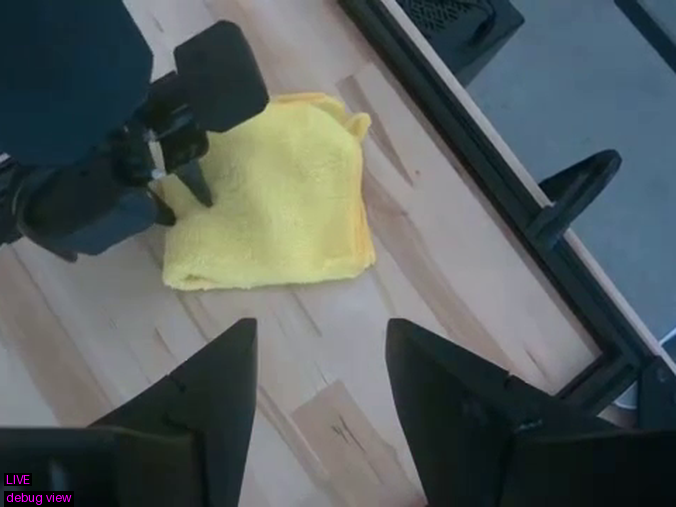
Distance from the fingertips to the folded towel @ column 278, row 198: 23.3 cm.
